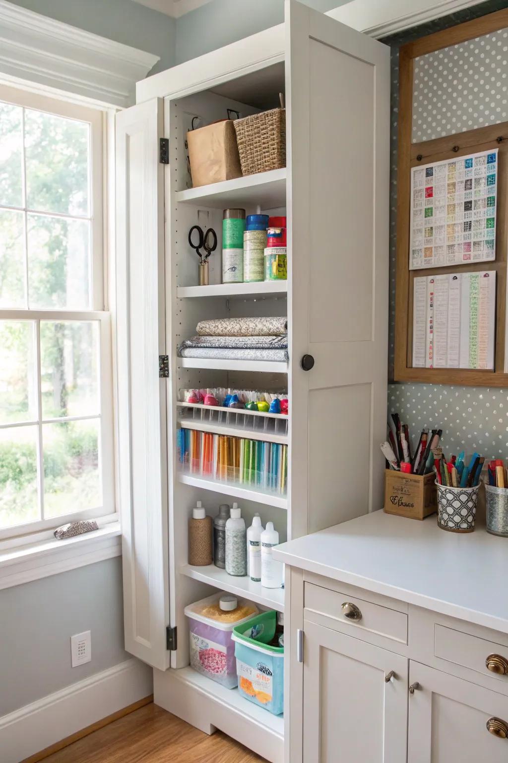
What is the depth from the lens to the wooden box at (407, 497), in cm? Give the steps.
Edges: (384, 494), (437, 494)
Real size across the line of sight ≈ 15.3 cm
Size in the image = 437 - 384 = 53 px
Focal length ≈ 620 px
Depth = focal length × real size / size in the image = 620 × 15.3 / 53 = 179.0 cm
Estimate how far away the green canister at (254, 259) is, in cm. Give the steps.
Edges: (255, 230), (253, 282)
Real size across the line of sight ≈ 16.1 cm
Size in the image = √((255 - 253)² + (282 - 230)²) = 52 px
Depth = focal length × real size / size in the image = 620 × 16.1 / 52 = 192.0 cm
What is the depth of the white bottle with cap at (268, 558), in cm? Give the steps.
Edges: (271, 521), (272, 588)
Real size across the line of sight ≈ 20.9 cm
Size in the image = √((272 - 271)² + (588 - 521)²) = 67 px
Depth = focal length × real size / size in the image = 620 × 20.9 / 67 = 193.4 cm
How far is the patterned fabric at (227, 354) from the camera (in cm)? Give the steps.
Edges: (180, 351), (287, 356)
Real size across the line of sight ≈ 33.3 cm
Size in the image = √((287 - 180)² + (356 - 351)²) = 107 px
Depth = focal length × real size / size in the image = 620 × 33.3 / 107 = 193.0 cm
